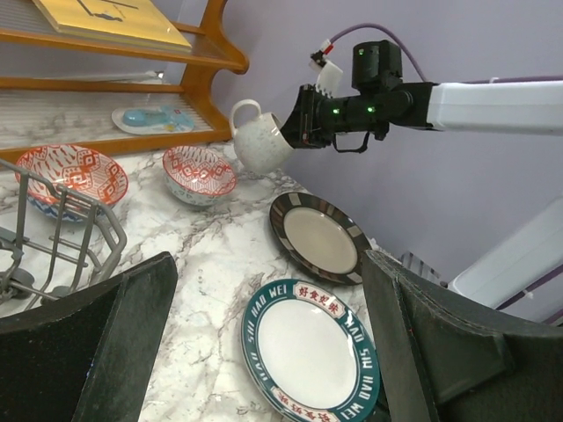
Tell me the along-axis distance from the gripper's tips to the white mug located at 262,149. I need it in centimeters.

37.0 centimeters from the fingertips.

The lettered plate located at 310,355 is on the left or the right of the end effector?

Right!

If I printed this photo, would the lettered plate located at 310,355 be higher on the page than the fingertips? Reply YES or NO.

NO.

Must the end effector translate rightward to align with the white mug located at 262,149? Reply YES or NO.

NO

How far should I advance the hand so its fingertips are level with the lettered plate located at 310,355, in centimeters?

It's 6.5 centimeters.

